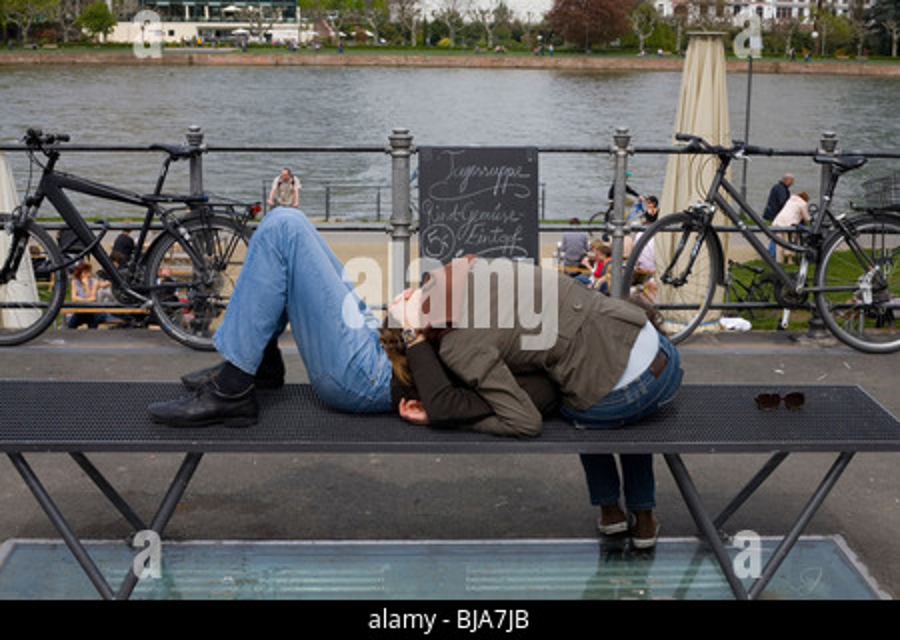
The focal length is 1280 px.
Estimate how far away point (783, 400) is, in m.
4.10
